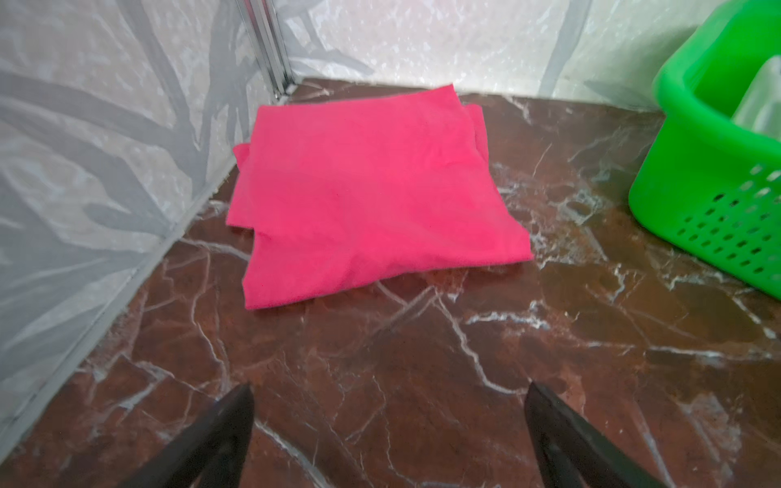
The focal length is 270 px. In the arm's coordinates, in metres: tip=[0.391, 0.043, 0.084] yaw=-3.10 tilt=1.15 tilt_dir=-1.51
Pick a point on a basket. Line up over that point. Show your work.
Basket: at (706, 188)
Spot straight below the gripper: (391, 432)
Offset right in the picture ≈ 0.207 m
Offset up in the picture ≈ 0.115 m
Picture right, in the arm's axes = (cos(yaw), sin(yaw)) = (cos(-3.10), sin(-3.10)) = (-0.999, -0.042)
Picture up, in the arm's axes = (-sin(yaw), cos(yaw)) = (0.042, -0.999)
Move = offset right × picture right + offset up × picture up = 0.207 × (-0.999, -0.042) + 0.115 × (0.042, -0.999) = (-0.202, -0.124) m
New position = tip + move = (0.391, 0.043) + (-0.202, -0.124) = (0.189, -0.081) m
Distance to move = √((-0.202)² + (-0.124)²) = 0.237 m
Lined up before moving (within 0.02 m)? 0.237 ≥ 0.02, so no
